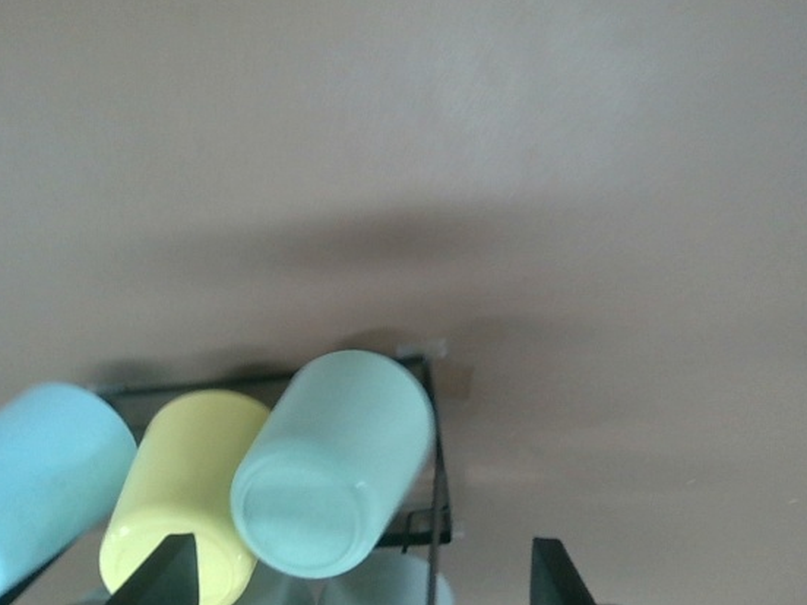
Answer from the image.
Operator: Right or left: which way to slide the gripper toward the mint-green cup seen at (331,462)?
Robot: left
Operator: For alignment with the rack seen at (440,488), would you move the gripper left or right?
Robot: right
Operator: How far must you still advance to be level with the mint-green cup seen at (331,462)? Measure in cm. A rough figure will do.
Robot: 4
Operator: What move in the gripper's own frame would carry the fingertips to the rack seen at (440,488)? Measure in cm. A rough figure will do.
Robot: 3 to the right / 5 down / 19 forward
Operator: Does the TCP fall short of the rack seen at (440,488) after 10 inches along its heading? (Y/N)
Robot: N.
